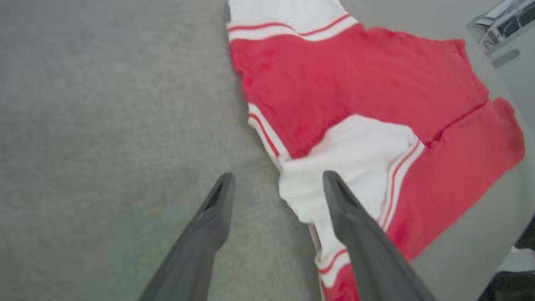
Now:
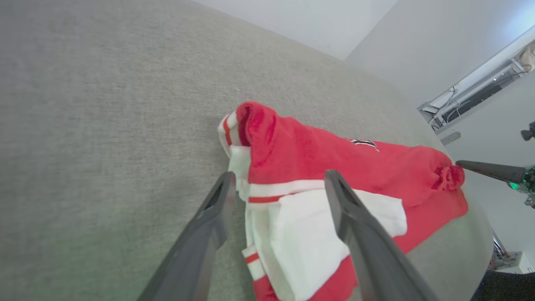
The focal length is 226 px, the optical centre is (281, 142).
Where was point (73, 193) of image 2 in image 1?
[152, 233]
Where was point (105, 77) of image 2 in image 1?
[149, 114]
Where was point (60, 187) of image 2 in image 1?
[141, 230]
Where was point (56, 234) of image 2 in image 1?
[148, 269]
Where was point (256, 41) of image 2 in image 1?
hidden
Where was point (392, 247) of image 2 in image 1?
on the gripper
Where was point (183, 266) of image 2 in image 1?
on the gripper
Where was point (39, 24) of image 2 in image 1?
[79, 69]
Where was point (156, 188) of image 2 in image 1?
hidden
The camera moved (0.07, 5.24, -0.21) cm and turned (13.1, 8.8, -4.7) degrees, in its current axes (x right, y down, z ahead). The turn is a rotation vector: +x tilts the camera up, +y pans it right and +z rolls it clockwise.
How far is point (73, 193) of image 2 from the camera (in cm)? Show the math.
Match in image 1: (152, 233)
Lens distortion: too large to triangulate
Depth ≈ 11.3 cm
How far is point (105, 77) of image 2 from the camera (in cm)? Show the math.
Match in image 1: (149, 114)
Lens distortion: small
Corrected for the turn = (149, 114) rotated by (-13.1, -8.8, 4.7) degrees = (100, 152)
Disparity in y = 152 − 77 = 75 px
Pixels from centre = 152 − 142 = 10 px
Depth = (focal length × move down − pixels from centre × move ahead) / disparity = (226 × 5.24 − 10 × (-0.21)) / 75 = (1184.24 − (-2.1)) / 75 = 1186.34 / 75 = 15.8 cm
